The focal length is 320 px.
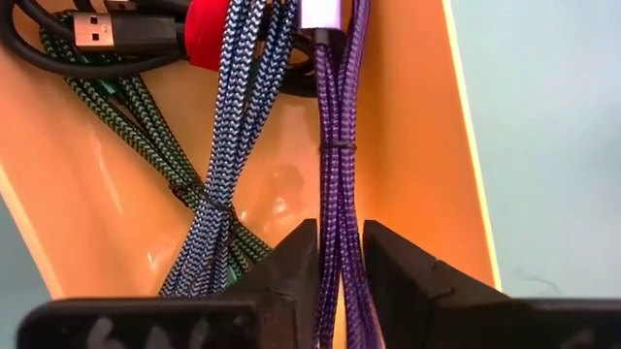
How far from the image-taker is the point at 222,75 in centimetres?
11.2

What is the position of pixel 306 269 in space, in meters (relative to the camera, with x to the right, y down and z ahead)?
(-0.002, 0.020, 0.069)

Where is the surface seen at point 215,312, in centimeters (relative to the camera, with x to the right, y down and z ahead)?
(-1.1, 1.5, 3.5)

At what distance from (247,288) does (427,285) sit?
35 millimetres

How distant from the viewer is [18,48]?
10.6cm

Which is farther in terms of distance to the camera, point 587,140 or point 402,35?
point 587,140

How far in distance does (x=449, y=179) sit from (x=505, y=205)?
138 mm

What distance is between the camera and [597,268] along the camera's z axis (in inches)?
10.55

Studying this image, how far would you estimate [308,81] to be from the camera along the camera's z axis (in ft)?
0.496

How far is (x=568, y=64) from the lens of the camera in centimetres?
23.2

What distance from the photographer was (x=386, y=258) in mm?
77

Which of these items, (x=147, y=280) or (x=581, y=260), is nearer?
(x=147, y=280)

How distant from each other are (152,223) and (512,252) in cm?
24.2

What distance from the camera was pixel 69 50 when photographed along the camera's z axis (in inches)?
4.66

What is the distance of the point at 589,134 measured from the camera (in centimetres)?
24.8

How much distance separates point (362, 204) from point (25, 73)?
155 millimetres

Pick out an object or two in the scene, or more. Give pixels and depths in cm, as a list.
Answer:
- stretch (339, 218): 9.9 cm
- yellow tray (417, 115): 12.3 cm

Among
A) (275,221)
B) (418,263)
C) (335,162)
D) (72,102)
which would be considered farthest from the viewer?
(275,221)
